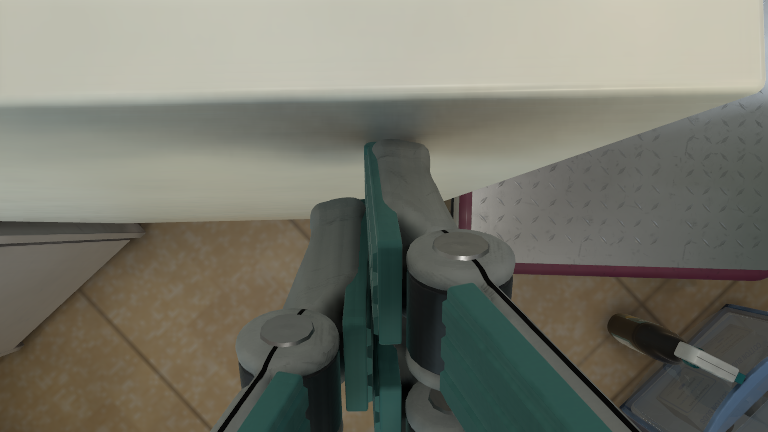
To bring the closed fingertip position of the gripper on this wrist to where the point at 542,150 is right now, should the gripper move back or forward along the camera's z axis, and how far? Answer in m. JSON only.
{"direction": "forward", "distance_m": 0.031}

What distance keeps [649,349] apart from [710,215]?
25.5 centimetres

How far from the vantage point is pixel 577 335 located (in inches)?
50.19

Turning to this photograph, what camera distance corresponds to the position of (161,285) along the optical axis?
1255mm

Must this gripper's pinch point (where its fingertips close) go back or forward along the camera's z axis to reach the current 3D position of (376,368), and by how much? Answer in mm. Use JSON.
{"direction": "back", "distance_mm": 20}

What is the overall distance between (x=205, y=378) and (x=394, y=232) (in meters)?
1.25

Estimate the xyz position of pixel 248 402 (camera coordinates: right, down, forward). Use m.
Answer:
(-0.017, 0.023, 0.080)

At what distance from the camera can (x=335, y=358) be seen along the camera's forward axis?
9.2cm

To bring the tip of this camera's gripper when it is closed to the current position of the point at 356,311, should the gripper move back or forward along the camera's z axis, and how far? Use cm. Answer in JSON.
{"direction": "back", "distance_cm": 3.1}

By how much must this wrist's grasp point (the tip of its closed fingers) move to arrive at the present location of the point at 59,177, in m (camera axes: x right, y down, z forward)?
(-0.101, -0.023, 0.074)

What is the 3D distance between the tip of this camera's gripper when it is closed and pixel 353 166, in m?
0.07

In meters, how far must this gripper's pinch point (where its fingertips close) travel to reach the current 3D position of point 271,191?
0.18

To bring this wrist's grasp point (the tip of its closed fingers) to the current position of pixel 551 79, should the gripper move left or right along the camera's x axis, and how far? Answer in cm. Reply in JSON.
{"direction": "right", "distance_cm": 2.7}

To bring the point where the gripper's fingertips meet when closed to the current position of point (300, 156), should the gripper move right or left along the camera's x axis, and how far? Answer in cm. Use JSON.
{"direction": "left", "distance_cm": 1.8}

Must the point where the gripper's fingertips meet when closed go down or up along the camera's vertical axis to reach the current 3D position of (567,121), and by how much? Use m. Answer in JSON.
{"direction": "up", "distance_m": 0.028}

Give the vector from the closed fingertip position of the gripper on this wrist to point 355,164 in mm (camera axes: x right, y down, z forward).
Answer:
(-6, -26, 55)

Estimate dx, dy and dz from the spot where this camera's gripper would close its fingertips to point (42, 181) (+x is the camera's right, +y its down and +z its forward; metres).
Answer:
(-0.113, -0.022, 0.088)

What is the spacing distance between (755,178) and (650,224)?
18.9 cm

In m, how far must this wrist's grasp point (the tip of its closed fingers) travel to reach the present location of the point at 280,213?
0.61

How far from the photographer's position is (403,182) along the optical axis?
111mm
